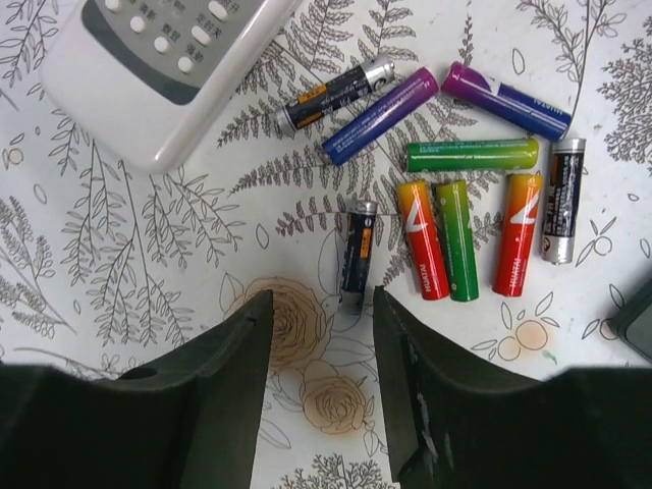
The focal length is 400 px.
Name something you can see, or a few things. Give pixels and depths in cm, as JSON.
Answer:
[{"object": "grey-white buttoned remote", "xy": [153, 72], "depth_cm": 12.8}]

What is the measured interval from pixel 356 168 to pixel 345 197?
0.01 meters

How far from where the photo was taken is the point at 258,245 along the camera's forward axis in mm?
153

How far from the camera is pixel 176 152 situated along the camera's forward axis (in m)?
0.14

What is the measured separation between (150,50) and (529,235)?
139 mm

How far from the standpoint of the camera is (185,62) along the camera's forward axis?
125 mm

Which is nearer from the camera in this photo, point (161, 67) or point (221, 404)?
point (221, 404)

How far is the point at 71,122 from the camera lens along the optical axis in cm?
15.0

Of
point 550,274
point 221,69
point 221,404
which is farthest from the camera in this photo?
point 550,274

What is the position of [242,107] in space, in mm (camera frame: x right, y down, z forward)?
(-30, -51, 144)

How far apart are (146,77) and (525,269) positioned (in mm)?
143

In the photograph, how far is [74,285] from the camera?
0.532 feet

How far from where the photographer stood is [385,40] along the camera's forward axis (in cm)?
13.7

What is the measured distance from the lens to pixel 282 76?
0.14 meters

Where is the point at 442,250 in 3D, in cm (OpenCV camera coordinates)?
(4.2, 0.0, 14.4)

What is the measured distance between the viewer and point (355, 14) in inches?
5.35

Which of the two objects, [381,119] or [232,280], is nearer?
[381,119]

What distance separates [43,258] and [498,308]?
0.596ft
